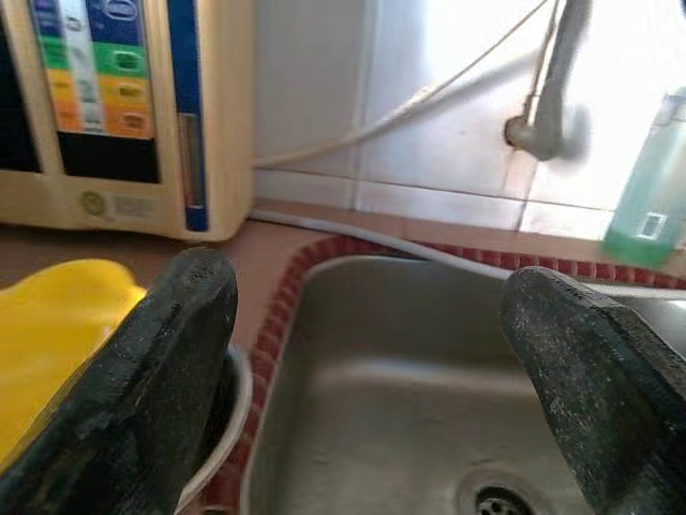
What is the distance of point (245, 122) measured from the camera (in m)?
0.368

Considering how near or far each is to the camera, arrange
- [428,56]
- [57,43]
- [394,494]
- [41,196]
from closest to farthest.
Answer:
[57,43]
[41,196]
[394,494]
[428,56]

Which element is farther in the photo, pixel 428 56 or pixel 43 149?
pixel 428 56

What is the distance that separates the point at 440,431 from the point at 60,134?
408mm

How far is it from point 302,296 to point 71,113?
0.210m

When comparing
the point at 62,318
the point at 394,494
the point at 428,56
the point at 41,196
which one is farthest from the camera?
the point at 428,56

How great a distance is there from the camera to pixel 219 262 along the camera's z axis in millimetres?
91

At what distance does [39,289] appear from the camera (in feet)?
0.681

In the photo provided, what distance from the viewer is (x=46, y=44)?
0.272m

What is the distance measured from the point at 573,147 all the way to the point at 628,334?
0.448 metres

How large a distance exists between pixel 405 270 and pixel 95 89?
28.8cm

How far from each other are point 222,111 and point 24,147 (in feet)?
0.462

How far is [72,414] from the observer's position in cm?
5.4

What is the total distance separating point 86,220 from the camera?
1.063 ft

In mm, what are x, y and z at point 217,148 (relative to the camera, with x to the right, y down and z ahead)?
(-89, -77, 307)

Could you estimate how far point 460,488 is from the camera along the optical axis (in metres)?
0.376

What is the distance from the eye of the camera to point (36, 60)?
276 mm

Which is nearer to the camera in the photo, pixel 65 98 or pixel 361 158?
pixel 65 98

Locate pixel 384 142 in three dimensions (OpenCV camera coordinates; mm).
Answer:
(44, -121, 455)

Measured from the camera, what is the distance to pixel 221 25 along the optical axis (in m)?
0.276

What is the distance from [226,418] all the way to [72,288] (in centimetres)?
10.7

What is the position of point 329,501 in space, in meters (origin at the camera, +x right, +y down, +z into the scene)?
(-0.010, 0.198, 0.346)

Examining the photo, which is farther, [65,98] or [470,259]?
[470,259]
